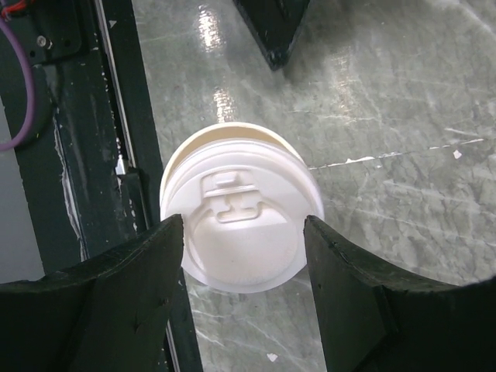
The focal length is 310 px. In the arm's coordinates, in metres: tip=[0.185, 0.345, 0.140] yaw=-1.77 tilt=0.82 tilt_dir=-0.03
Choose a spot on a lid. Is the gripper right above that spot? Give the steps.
Lid: at (243, 194)
Spot straight below the gripper: (242, 221)
Error right in the image: about 0.001 m
Error up in the image: about 0.014 m
Image right, in the arm's axes = (cos(yaw), sin(yaw)) = (cos(-1.77), sin(-1.77)) = (-0.198, -0.980)
Image up, in the arm's axes = (-sin(yaw), cos(yaw)) = (0.980, -0.198)
Move = error right * image right + error up * image up = 0.001 * (-0.198, -0.980) + 0.014 * (0.980, -0.198) = (0.014, -0.004) m
Target = tip + move = (0.185, 0.345) + (0.014, -0.004) = (0.199, 0.341) m
Distance to move = sqrt(0.014^2 + (-0.004)^2) = 0.015 m
Lined up (within 0.02 m)? 0.015 < 0.02, so yes
